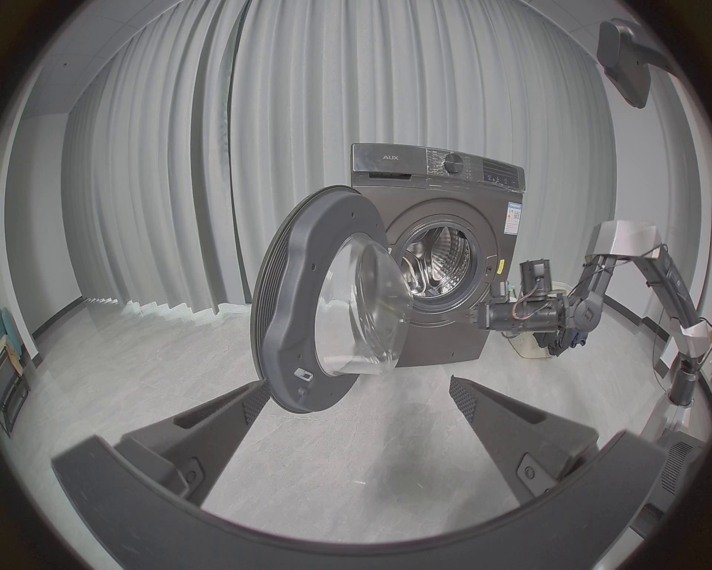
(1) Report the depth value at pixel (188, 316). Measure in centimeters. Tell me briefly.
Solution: Seen from the camera, pixel (188, 316) lies at a depth of 113.3 centimetres.
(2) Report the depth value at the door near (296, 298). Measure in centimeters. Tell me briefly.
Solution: Seen from the camera, the door near (296, 298) lies at a depth of 22.2 centimetres.
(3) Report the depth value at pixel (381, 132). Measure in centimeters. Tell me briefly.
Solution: Seen from the camera, pixel (381, 132) lies at a depth of 85.4 centimetres.
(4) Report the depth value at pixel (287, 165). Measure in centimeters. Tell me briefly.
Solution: Seen from the camera, pixel (287, 165) lies at a depth of 96.1 centimetres.
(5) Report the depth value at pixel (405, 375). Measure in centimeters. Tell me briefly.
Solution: Seen from the camera, pixel (405, 375) lies at a depth of 77.1 centimetres.
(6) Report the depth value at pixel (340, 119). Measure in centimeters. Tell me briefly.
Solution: Seen from the camera, pixel (340, 119) lies at a depth of 83.1 centimetres.
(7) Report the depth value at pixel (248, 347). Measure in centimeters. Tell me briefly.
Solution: In this image, the depth of pixel (248, 347) is roughly 91.5 centimetres.
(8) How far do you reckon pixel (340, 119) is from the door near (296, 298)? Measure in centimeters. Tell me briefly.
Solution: A straight line from pixel (340, 119) to the door near (296, 298) would be 108.4 centimetres long.
